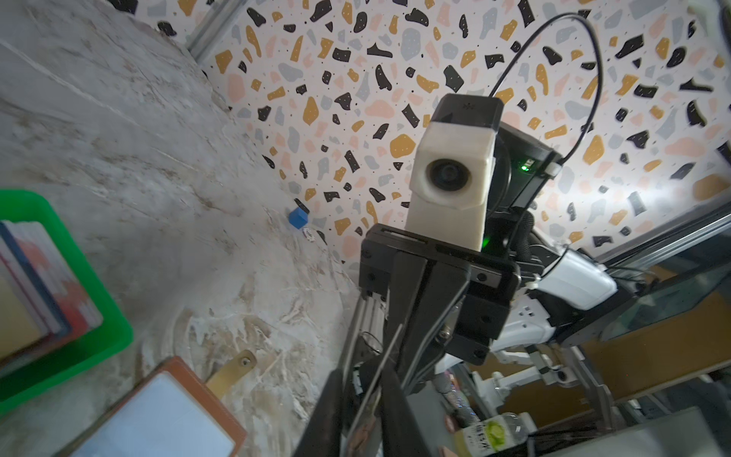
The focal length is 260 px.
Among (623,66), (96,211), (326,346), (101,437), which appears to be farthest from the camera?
(623,66)

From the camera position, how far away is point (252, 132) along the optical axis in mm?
705

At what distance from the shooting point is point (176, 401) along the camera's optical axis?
0.23m

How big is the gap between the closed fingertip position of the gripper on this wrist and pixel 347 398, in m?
0.06

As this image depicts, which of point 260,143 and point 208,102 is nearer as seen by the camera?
point 208,102

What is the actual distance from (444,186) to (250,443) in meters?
0.30

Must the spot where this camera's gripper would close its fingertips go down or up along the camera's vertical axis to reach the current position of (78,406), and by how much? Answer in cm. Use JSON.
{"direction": "down", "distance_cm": 6.1}

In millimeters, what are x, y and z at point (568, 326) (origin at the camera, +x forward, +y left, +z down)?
(394, -319, 127)

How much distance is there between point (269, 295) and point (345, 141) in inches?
17.52

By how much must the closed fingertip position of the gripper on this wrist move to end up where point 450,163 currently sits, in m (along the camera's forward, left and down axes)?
(0.026, -0.042, -0.083)

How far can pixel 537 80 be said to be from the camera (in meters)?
0.59

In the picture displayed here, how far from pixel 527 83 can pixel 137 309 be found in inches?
31.44

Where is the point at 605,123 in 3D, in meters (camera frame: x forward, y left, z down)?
(0.583, -0.555, -0.243)

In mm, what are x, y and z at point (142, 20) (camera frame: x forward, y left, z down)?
(528, 448, -419)

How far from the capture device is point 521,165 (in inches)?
7.83

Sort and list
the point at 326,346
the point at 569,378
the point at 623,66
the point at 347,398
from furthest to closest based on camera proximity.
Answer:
the point at 569,378
the point at 623,66
the point at 326,346
the point at 347,398

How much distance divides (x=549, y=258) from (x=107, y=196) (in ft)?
1.62

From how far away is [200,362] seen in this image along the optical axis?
265 millimetres

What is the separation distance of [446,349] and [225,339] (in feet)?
0.83

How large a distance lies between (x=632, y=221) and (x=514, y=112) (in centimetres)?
38.1

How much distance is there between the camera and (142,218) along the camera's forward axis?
29.4cm

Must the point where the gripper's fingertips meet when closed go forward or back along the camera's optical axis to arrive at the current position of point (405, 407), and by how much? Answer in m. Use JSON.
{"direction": "back", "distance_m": 0.022}

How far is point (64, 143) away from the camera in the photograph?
267mm

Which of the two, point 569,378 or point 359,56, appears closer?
point 359,56

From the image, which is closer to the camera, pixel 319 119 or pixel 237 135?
pixel 237 135

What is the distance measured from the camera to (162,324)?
254 millimetres

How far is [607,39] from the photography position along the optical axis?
0.55m
